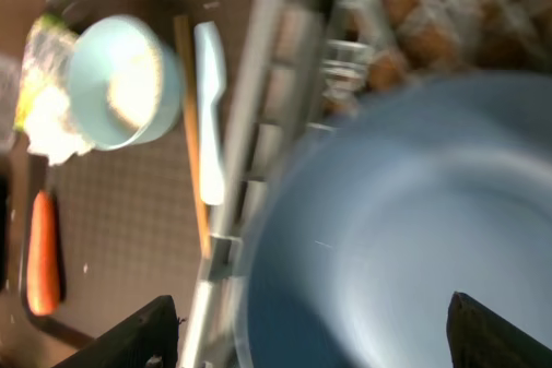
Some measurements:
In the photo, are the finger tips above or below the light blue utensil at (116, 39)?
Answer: The finger tips appear below the light blue utensil at (116, 39) in the photo.
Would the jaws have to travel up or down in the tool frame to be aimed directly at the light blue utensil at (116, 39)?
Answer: The gripper should go up.
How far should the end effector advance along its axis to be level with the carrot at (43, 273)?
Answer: About 0.258 metres, forward only.
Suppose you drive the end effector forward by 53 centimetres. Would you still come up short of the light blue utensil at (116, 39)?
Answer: nope
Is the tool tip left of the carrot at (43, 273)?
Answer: nope
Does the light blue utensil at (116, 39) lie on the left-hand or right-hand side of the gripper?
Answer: Hmm, left.
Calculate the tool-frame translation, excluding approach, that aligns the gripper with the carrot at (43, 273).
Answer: You'd move 0.317 metres to the left and 0.181 metres down.
